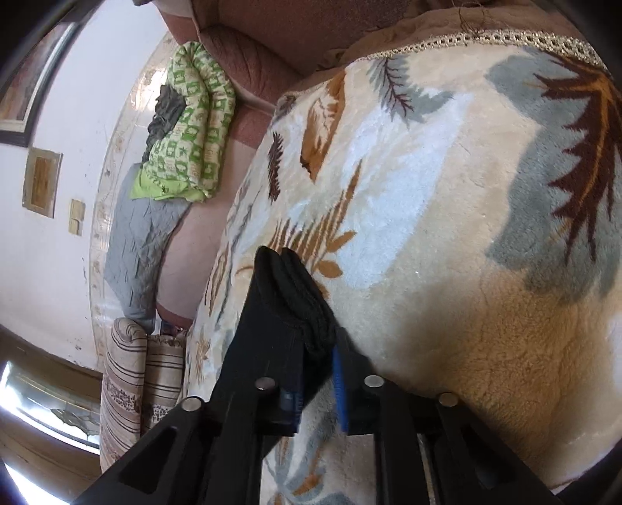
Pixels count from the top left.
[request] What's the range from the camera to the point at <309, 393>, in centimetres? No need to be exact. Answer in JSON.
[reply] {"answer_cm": 12}
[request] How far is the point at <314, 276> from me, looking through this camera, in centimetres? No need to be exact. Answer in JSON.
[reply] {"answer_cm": 16}
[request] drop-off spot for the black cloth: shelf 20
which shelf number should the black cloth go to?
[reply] it should go to shelf 20.
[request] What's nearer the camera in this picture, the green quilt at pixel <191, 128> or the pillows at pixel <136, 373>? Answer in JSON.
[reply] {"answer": "green quilt"}
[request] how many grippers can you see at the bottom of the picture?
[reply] there's one gripper.
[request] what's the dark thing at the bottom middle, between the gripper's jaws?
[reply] it's a piece of black fabric, bunched up.
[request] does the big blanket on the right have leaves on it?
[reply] yes, it does
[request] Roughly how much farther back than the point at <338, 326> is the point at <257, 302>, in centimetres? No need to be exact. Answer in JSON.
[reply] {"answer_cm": 3}
